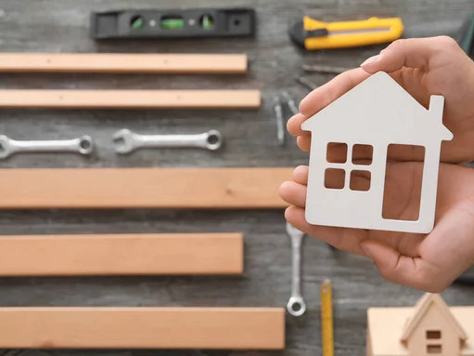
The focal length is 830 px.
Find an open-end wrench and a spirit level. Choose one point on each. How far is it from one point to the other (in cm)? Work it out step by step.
Open-end wrench: at (165, 140), depth ≈ 109.5 cm
Spirit level: at (173, 23), depth ≈ 112.7 cm
Gap in the image plane ≈ 16.0 cm
Depth gap = 112.7 - 109.5 = 3.2 cm
Distance = √(gap in the image plane² + depth gap²) = √(16.0² + 3.2²) = 16.3 cm
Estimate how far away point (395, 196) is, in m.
0.886
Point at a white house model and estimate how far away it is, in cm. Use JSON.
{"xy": [376, 133], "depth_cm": 83.4}
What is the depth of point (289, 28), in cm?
112.0
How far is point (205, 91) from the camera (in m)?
1.094
